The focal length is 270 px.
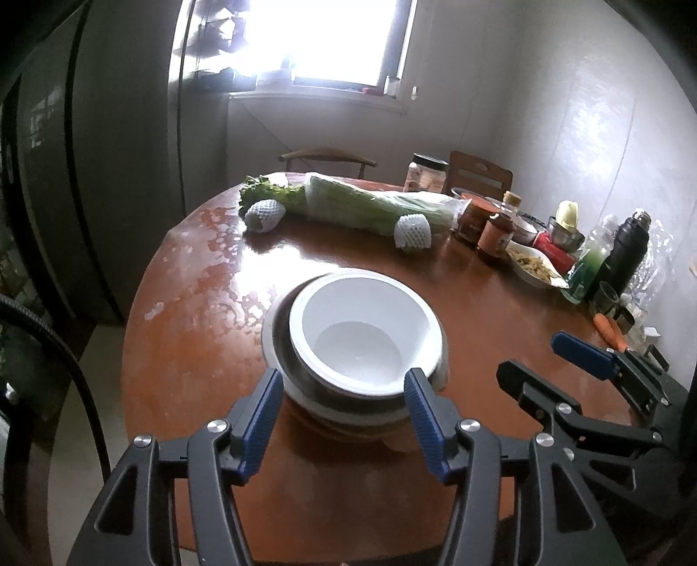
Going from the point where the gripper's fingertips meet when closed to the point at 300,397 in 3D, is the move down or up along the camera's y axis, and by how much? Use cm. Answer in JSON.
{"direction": "down", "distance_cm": 2.5}

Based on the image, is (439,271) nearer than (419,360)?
No

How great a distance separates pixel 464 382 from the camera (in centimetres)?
26.8

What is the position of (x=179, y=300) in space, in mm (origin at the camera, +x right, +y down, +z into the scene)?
(-204, -4, 282)

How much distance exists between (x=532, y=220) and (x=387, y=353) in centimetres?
83.2

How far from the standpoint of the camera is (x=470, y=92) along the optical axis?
3.329 ft

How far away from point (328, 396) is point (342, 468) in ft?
0.254

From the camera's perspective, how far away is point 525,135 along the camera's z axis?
3.263 ft

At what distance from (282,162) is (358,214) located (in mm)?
1051

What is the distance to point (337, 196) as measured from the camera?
42.9 centimetres

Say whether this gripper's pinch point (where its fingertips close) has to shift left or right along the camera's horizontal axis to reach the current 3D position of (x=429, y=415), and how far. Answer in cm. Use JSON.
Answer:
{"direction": "right", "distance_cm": 2.9}

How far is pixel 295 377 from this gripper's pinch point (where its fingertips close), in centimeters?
5.5

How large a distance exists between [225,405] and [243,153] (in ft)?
4.484

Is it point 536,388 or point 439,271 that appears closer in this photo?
point 536,388

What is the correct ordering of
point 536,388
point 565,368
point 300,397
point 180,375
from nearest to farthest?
point 536,388 < point 300,397 < point 180,375 < point 565,368

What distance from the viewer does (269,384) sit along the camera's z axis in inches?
4.17

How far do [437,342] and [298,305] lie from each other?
0.341 ft

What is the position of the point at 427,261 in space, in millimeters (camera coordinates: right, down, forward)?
(140, -74, 445)

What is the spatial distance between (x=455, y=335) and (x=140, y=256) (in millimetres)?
1071

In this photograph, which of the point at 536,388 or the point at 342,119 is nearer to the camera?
the point at 536,388

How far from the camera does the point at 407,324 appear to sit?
8.65 inches

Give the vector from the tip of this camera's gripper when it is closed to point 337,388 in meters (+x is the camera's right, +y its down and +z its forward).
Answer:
(-0.005, 0.015, 0.021)

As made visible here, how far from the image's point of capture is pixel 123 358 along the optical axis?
207 millimetres

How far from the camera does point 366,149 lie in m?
1.257

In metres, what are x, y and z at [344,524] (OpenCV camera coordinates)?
(-0.001, 0.165, 0.150)

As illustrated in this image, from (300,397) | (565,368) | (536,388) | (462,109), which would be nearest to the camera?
(536,388)

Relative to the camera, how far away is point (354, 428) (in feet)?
0.573
